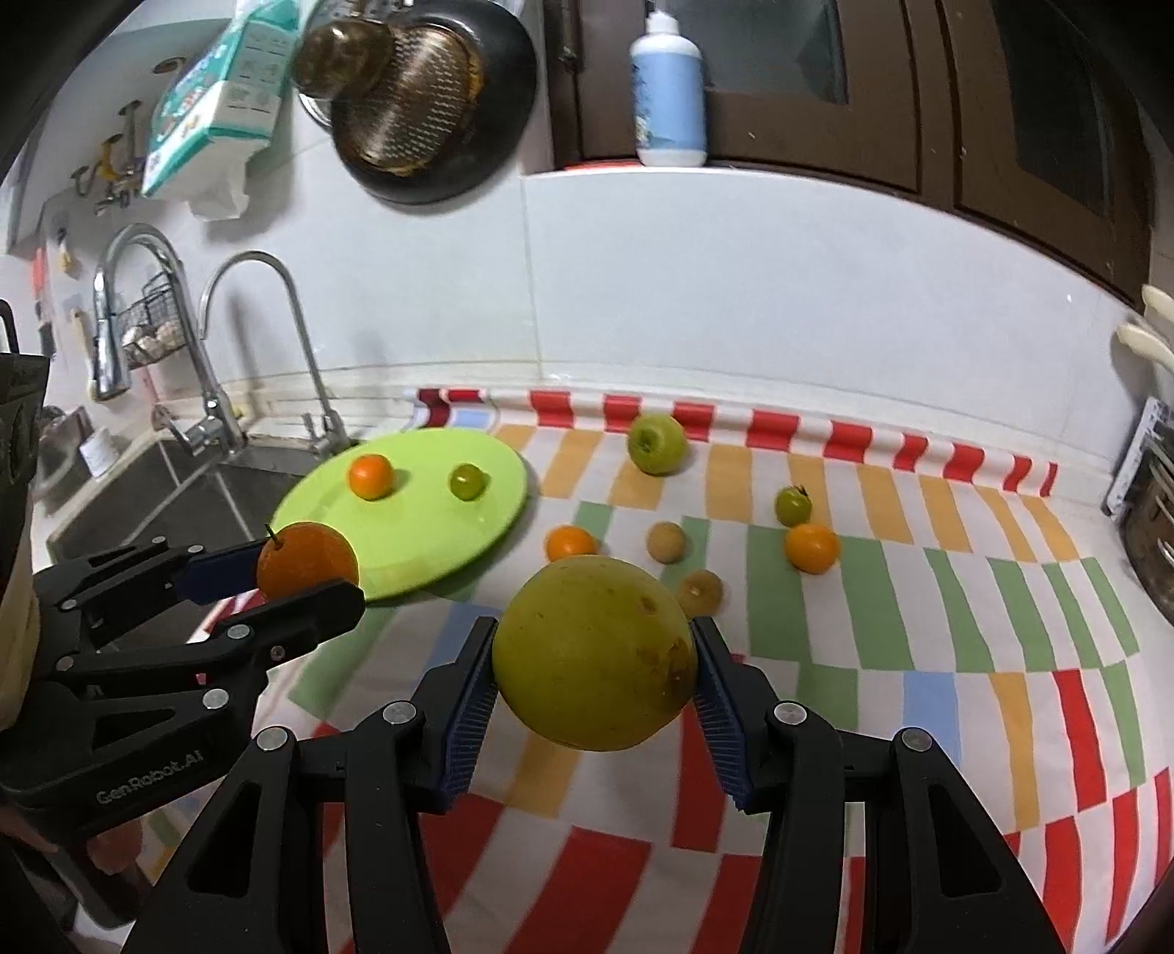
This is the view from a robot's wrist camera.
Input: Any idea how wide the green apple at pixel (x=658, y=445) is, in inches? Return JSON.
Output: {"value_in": 1.9}
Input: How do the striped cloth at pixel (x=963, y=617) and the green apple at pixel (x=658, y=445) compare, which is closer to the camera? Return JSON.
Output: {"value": "striped cloth"}
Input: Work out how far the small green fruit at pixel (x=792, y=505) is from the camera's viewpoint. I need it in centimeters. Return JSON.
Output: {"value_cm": 29.9}
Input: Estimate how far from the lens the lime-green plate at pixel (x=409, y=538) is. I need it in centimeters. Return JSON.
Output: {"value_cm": 31.4}
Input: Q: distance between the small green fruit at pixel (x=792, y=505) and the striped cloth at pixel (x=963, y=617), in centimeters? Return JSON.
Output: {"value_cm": 15.4}
